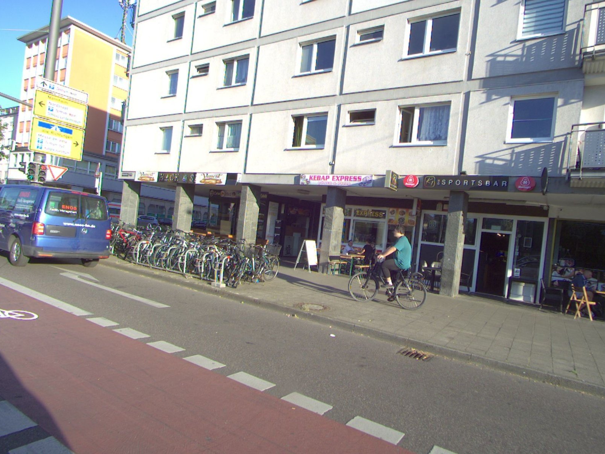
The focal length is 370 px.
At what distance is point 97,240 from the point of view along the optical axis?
9.90m

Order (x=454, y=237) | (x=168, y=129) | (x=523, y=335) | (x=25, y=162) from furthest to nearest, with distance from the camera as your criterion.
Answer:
1. (x=25, y=162)
2. (x=168, y=129)
3. (x=454, y=237)
4. (x=523, y=335)

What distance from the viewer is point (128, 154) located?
69.4 feet

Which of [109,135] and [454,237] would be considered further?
[109,135]

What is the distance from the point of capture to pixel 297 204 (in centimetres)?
1956

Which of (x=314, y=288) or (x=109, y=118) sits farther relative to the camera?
(x=109, y=118)

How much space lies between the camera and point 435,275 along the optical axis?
11.6 m

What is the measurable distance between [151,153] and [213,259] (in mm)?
12723

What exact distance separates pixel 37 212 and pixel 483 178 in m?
11.4

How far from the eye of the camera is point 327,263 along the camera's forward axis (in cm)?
1358

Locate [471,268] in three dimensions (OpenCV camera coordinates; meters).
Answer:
(5.99, 1.40, 12.90)

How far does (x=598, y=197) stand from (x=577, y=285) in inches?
101

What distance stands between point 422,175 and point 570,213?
16.0 feet

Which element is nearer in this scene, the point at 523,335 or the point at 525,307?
the point at 523,335

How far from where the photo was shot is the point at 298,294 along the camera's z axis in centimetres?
906

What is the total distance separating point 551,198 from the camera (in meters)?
10.3

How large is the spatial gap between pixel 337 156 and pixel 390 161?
80.0 inches

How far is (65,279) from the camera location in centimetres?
844

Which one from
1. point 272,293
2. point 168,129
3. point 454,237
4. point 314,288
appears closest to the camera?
point 272,293

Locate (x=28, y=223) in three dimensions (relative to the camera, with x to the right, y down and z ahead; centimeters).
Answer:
(-632, -8, 899)

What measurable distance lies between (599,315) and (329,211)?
872 cm

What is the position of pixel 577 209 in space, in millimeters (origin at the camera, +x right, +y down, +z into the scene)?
(8657, -526, 11301)

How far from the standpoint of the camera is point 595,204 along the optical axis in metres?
10.3
